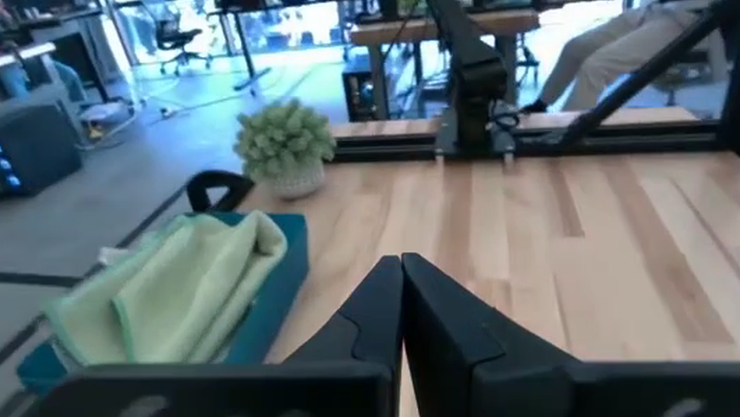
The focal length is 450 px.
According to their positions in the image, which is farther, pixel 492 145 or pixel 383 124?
pixel 383 124

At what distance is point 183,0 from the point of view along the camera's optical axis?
415.7 cm

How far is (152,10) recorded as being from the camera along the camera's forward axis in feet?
13.646

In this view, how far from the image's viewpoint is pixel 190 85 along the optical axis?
4.387 metres

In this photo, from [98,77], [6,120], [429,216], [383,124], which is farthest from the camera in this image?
[98,77]

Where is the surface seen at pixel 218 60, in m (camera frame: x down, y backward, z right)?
(-1.522, -4.547, -1.568)

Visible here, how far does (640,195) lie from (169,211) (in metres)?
2.398

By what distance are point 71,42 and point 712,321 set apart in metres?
4.320

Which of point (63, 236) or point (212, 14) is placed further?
point (212, 14)

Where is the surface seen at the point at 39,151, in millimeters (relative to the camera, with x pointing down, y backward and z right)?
(-374, -2853, -2169)

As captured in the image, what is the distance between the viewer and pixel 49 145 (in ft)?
9.539

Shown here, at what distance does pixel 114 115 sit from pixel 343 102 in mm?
1912

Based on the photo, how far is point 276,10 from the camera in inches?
158.03

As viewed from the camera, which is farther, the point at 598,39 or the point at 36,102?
the point at 36,102

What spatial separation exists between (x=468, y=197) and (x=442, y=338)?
1.939 feet

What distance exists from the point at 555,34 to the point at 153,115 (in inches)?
132.58

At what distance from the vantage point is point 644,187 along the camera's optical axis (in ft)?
2.010

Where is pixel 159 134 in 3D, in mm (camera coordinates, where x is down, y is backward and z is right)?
(-604, -3610, -1725)

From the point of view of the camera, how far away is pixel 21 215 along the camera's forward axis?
266.1 centimetres

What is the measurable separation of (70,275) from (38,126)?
1364mm

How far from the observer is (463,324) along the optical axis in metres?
0.070

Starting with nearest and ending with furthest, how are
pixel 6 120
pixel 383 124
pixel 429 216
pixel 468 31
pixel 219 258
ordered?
1. pixel 219 258
2. pixel 429 216
3. pixel 468 31
4. pixel 383 124
5. pixel 6 120

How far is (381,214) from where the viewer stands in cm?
63.7
